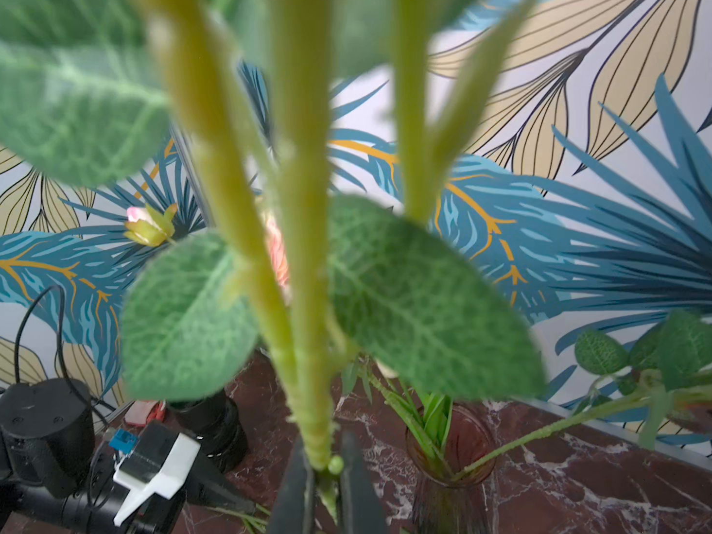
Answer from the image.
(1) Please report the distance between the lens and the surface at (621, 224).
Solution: The depth is 49.3 cm.
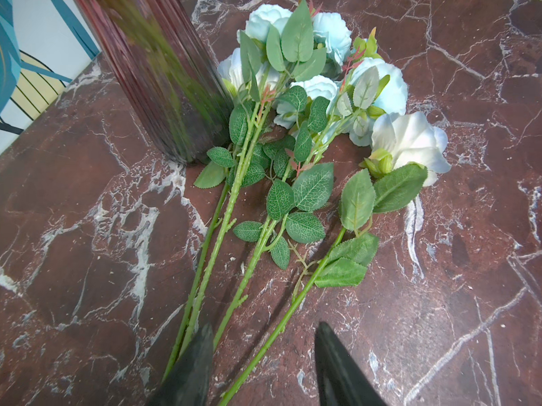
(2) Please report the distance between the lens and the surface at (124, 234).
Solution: The depth is 26.1 cm.
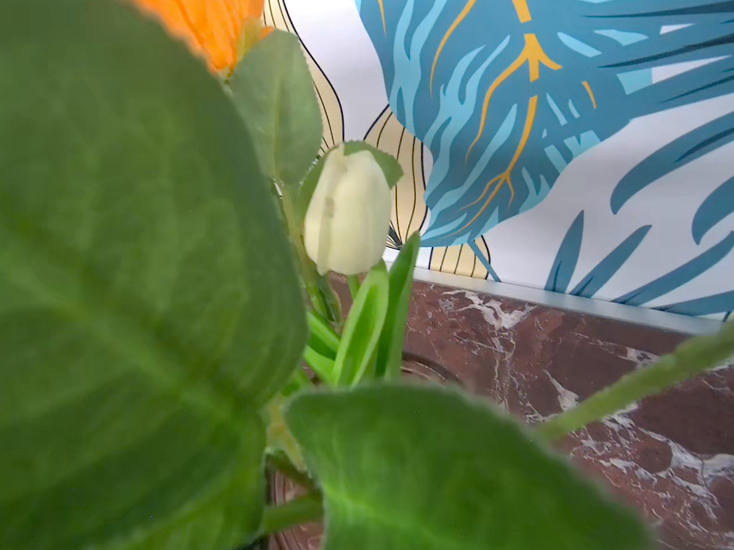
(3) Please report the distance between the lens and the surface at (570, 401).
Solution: The depth is 38.7 cm.
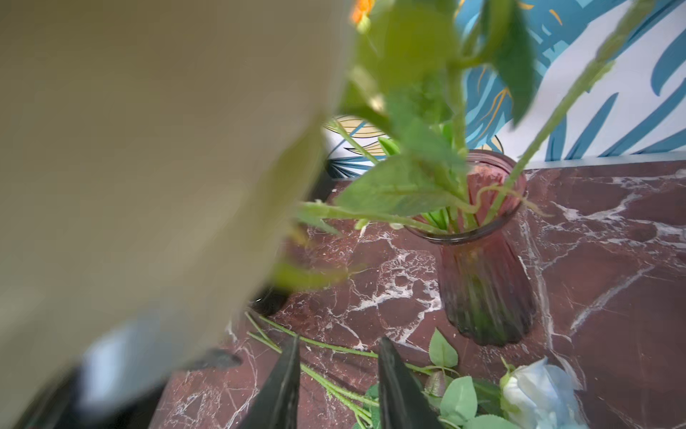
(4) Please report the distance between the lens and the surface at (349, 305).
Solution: The depth is 44.1 cm.
